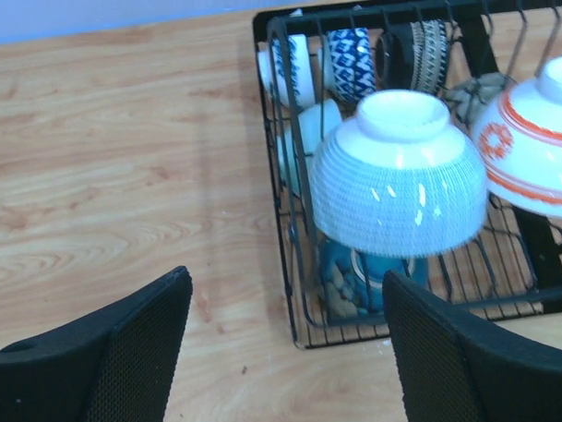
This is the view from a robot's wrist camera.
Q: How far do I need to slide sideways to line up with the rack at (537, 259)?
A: Right by 27 centimetres
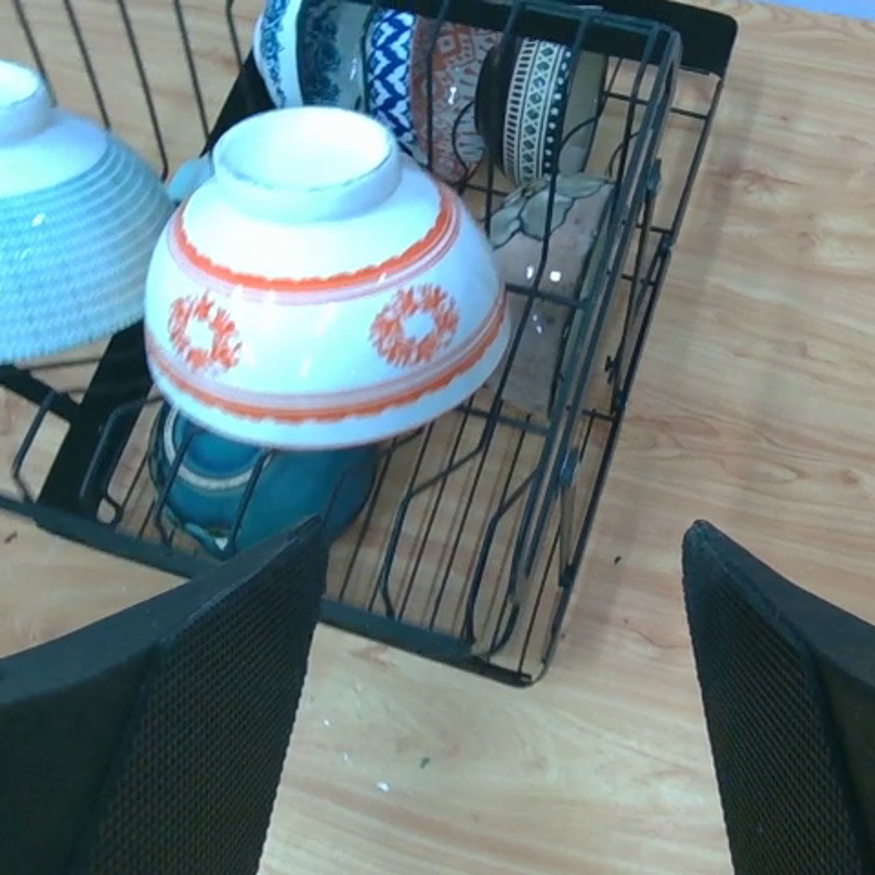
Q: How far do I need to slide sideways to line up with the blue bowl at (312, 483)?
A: Left by 11 centimetres
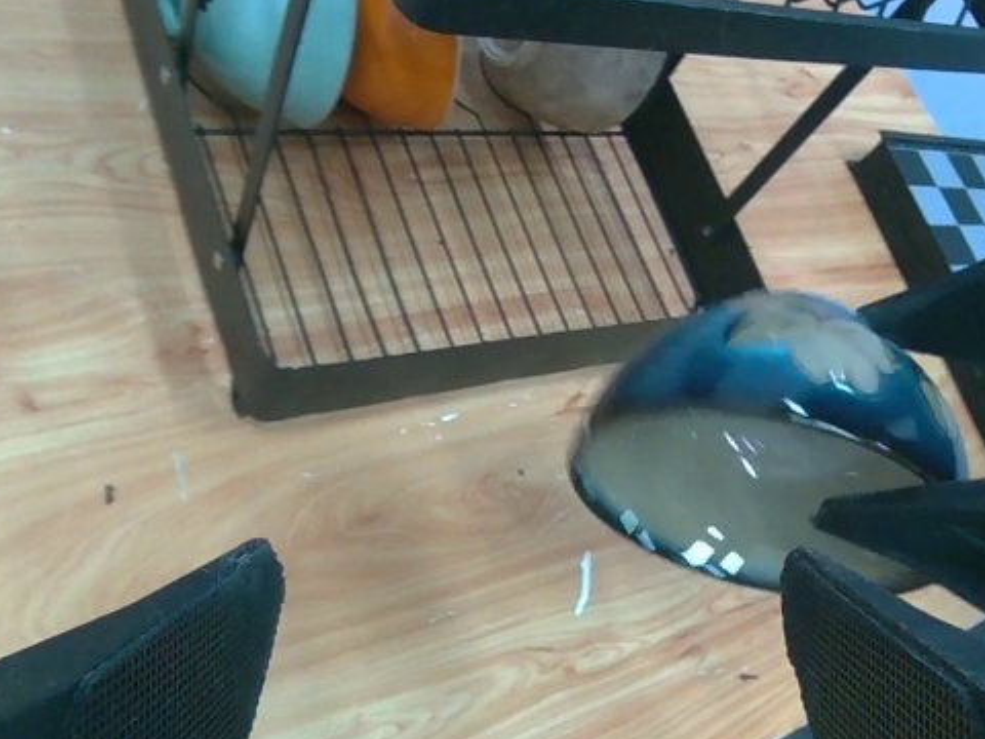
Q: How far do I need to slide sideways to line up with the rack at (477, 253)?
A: Left by 4 centimetres
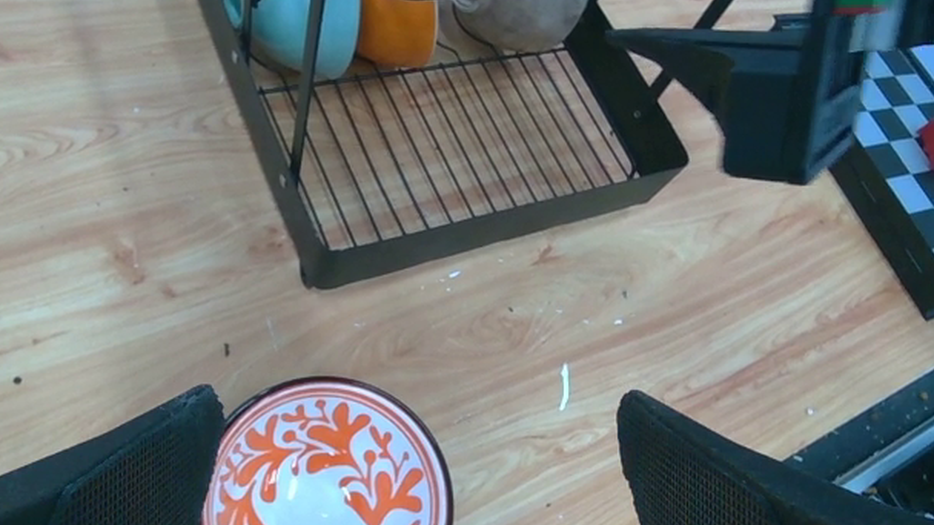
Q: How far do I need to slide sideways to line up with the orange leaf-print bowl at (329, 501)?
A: Left by 5 centimetres
